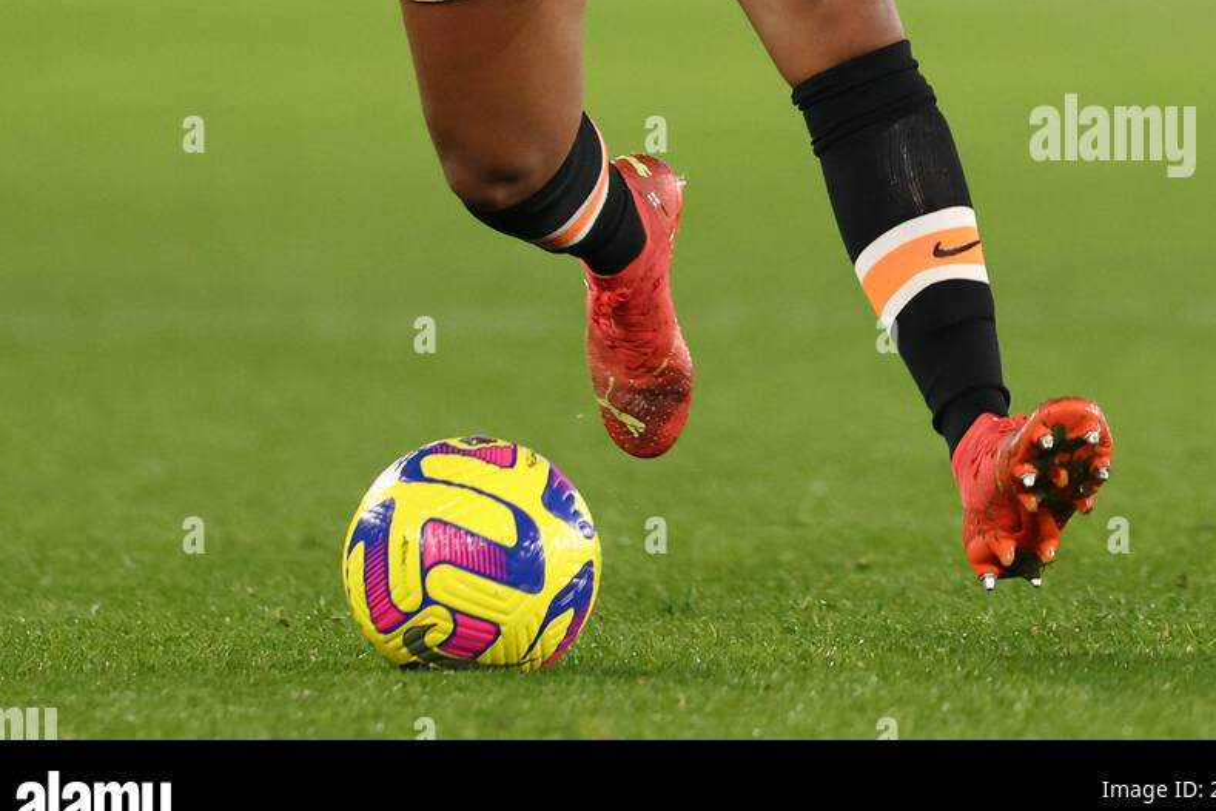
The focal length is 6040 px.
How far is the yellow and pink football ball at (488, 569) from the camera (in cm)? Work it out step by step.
Endpoints: (341, 555), (602, 555)
Actual size ≈ 28.6 cm
Apparent size = 602 − 341 = 261 px
Depth = focal length × actual size / apparent size = 6040 × 28.6 / 261 = 661.9 cm
